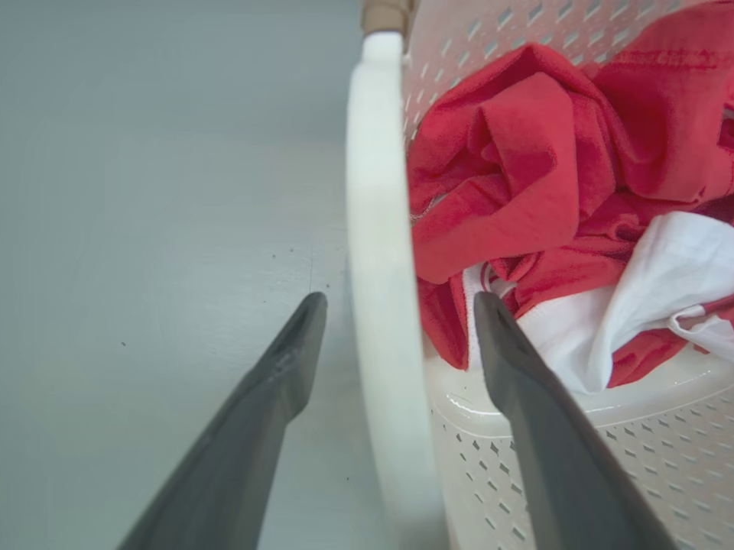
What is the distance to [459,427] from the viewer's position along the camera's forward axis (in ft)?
0.629

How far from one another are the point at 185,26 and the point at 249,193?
0.356 feet

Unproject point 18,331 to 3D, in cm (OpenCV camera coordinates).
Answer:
(-20.5, 3.3, 22.4)

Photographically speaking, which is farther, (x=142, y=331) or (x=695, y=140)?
(x=142, y=331)

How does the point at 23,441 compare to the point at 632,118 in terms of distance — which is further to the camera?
the point at 23,441

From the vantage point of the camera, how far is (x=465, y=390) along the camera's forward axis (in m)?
0.195

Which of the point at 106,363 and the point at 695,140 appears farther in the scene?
the point at 106,363

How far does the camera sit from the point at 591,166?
13.7 cm

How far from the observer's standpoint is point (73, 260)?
227mm

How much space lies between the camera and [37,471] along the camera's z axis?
0.221m

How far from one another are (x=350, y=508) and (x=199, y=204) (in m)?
0.205

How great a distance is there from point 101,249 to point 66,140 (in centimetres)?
6.7

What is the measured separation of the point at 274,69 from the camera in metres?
0.236

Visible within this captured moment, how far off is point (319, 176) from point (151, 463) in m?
0.201

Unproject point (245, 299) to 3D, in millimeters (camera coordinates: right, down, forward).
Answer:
(-73, 15, 232)

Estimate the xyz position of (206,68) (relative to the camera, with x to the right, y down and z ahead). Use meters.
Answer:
(-0.097, -0.125, 0.234)

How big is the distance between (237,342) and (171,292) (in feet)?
0.161

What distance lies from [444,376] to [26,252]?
252 millimetres

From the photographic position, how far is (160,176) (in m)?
0.231

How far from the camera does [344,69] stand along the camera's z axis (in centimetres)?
23.9

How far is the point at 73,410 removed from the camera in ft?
0.736
